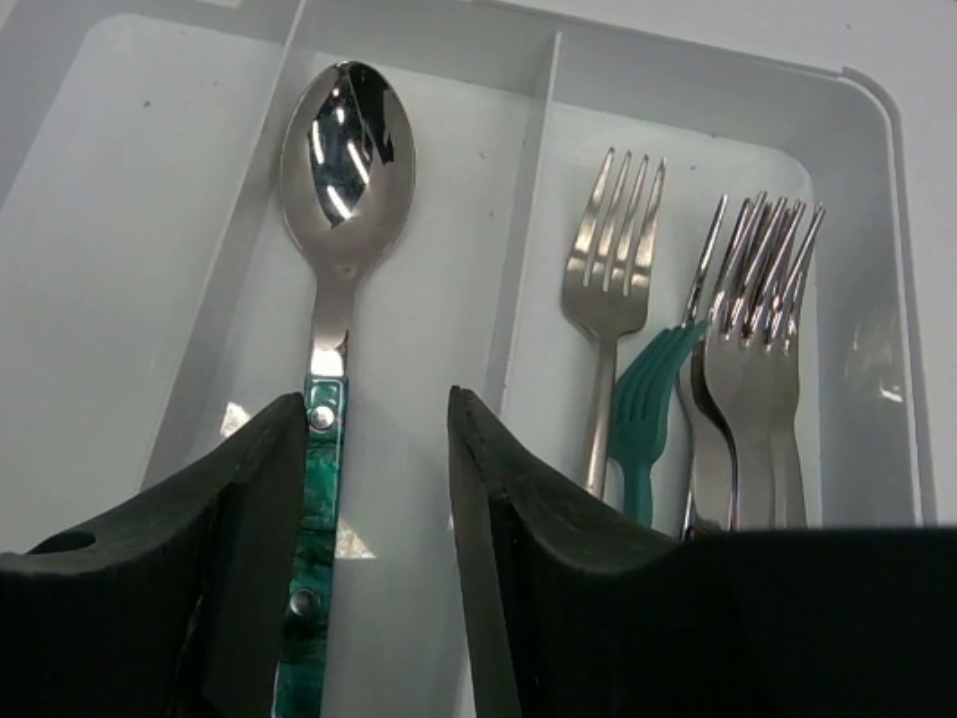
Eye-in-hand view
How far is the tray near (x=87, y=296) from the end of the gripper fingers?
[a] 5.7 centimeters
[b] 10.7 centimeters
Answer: [b]
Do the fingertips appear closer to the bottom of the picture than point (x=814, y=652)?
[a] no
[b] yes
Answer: [a]
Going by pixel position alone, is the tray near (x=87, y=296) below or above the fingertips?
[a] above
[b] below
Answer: [a]
